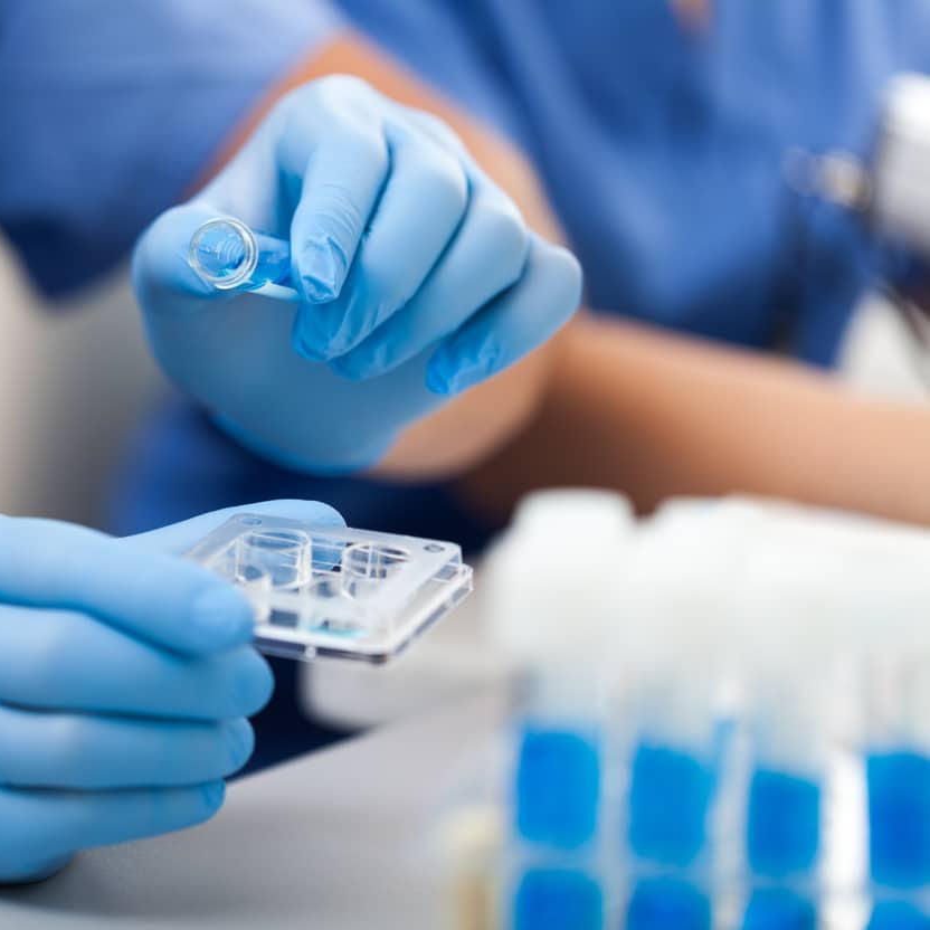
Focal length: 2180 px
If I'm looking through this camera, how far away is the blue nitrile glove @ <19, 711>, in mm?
About 560 mm
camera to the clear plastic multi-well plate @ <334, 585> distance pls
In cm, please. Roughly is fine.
About 55 cm
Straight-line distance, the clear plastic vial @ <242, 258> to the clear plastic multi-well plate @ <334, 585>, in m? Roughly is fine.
About 0.10 m
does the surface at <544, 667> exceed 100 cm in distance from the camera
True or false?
False
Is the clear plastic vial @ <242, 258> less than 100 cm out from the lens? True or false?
True
